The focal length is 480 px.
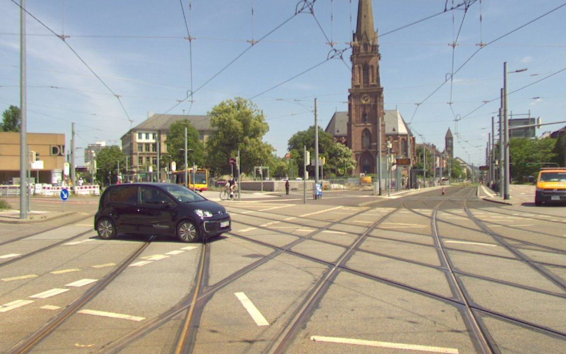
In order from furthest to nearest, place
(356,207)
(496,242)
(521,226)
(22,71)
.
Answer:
1. (356,207)
2. (22,71)
3. (521,226)
4. (496,242)

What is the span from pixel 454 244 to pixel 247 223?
7.80 metres

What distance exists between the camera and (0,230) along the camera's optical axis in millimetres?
14845

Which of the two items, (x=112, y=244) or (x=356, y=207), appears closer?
(x=112, y=244)

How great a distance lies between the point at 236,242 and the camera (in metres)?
11.1

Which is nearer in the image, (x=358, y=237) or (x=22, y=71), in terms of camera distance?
(x=358, y=237)

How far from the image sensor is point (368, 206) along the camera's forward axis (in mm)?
25934

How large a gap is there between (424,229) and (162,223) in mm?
7164

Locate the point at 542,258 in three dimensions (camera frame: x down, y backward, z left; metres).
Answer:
(1.39, -8.53, -4.58)

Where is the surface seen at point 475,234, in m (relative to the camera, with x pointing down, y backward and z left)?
(1.41, -12.19, -4.87)

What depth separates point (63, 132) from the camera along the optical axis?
206ft

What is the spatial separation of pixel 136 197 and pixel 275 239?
418 centimetres

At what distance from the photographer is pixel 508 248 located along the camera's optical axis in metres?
9.75

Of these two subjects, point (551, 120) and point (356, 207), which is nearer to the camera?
point (356, 207)

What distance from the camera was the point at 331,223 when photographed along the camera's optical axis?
15.8 m

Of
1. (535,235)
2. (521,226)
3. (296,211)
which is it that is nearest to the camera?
(535,235)

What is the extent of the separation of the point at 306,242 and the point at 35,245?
6162mm

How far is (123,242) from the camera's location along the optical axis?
11.5 metres

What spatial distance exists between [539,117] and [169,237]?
3566cm

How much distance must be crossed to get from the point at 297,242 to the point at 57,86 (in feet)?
54.2

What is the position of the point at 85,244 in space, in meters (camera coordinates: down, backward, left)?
(1.50, -10.98, 4.51)

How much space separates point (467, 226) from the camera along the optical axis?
14357 millimetres

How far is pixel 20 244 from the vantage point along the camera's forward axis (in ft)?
36.5
